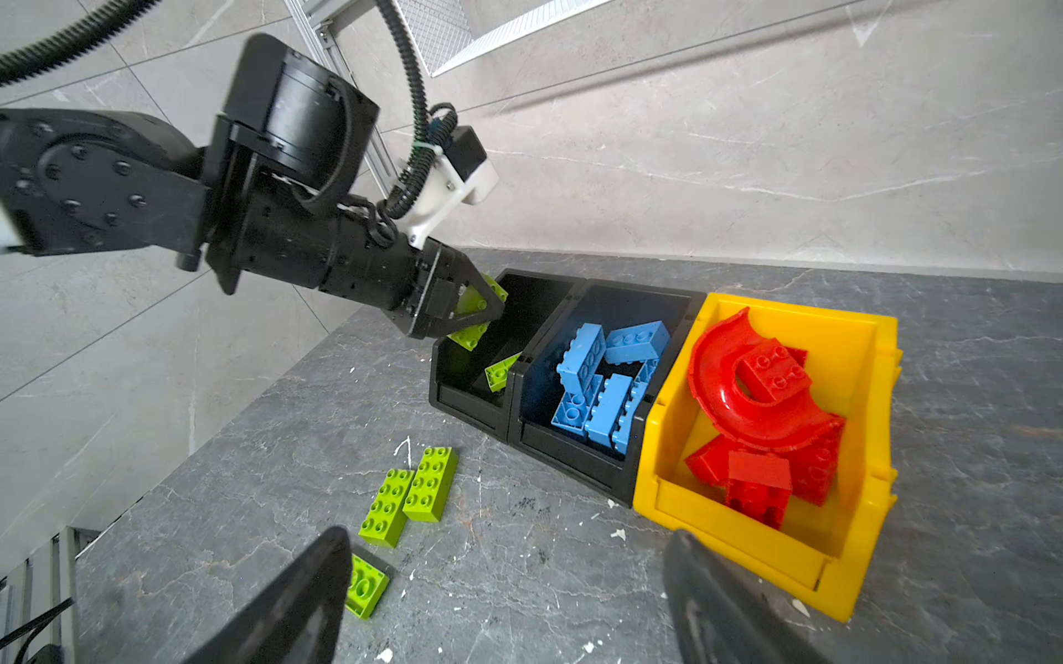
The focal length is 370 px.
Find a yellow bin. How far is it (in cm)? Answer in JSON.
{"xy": [814, 556], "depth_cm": 20.7}
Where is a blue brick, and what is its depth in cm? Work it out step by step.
Pixel: (584, 351)
Edge pixels: (566, 391), (596, 324)
Span in pixels = sqrt((596 - 566)^2 + (391 - 324)^2) = 73 px
Real span ≈ 7.1 cm
Depth = focal length * real span / span in pixels = 370 * 7.1 / 73 = 36.0 cm
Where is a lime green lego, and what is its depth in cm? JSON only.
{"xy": [429, 489], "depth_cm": 35.2}
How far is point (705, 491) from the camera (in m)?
0.282
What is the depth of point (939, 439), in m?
0.264
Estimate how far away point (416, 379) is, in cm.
51.3
